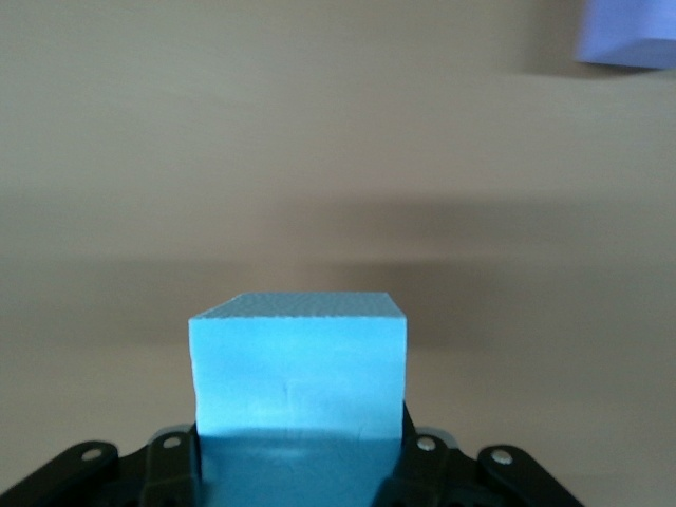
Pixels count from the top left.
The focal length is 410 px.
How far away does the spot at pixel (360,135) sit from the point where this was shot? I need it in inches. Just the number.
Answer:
10.6
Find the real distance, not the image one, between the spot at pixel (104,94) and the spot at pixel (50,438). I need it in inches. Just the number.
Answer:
10.7
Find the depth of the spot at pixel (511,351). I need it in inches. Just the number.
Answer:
12.3
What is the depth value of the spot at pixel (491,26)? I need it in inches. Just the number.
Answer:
10.0
